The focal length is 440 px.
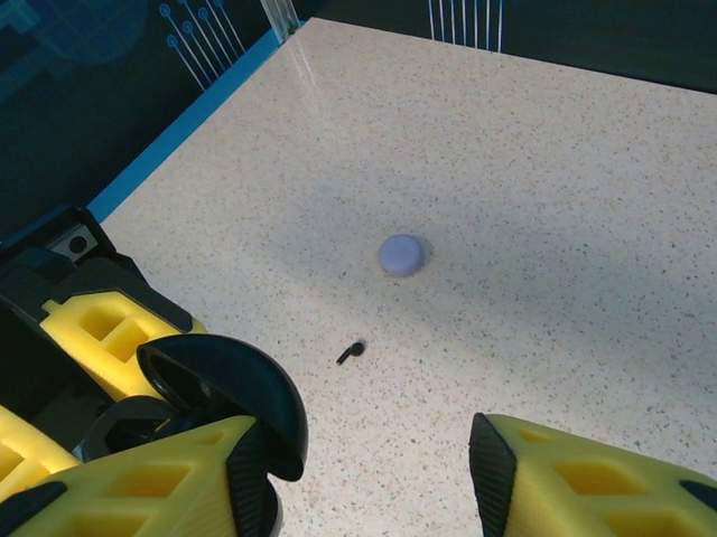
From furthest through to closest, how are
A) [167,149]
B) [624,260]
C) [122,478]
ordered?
[167,149] → [624,260] → [122,478]

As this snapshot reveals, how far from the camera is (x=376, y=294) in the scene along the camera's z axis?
18.84 inches

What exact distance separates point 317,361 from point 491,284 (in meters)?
0.196

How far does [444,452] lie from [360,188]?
32.9cm

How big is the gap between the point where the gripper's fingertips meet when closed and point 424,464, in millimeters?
322

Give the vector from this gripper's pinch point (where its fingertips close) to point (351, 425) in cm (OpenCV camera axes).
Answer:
(-1.0, 11.0, 32.1)

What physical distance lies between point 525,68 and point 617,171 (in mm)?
213

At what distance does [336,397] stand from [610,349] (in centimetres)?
25.7

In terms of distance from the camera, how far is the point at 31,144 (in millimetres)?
611

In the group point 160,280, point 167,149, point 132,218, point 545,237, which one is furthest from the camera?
point 167,149

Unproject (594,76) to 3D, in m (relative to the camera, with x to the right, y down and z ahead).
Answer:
(0.301, -0.253, 0.559)

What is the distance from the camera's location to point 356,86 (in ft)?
2.193

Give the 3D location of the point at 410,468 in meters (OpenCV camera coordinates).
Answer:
(0.044, 0.171, 0.382)

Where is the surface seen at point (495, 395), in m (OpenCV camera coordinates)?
(0.123, 0.111, 0.396)

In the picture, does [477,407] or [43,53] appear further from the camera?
[43,53]

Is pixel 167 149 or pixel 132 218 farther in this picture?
pixel 167 149

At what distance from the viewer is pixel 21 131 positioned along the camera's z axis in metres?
0.596

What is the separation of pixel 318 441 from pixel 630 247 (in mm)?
360

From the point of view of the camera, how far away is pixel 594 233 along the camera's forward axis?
0.451m

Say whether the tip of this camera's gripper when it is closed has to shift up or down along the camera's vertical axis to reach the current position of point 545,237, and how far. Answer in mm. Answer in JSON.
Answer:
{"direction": "up", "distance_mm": 72}

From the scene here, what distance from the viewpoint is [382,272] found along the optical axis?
0.491 m

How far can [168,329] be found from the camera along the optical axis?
121 mm

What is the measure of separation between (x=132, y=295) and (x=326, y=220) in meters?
0.429

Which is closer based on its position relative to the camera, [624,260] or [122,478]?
[122,478]

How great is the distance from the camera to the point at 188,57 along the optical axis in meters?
0.735

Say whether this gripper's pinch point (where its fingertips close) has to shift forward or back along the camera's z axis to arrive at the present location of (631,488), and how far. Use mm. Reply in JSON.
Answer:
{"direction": "back", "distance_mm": 31}

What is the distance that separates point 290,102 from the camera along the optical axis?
0.688m
